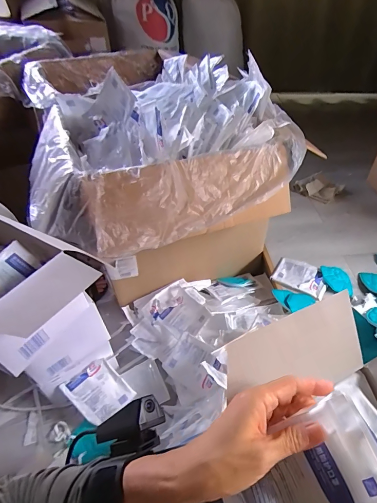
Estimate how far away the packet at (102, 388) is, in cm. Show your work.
Endpoints: (76, 408), (119, 374)
Physical size ≈ 15.5 cm
Apparent size = √((119 - 76)² + (408 - 374)²) = 55 px
Focal length ≈ 320 px
Distance from the camera = focal length · physical size / apparent size = 320 · 15.5 / 55 = 90.2 cm
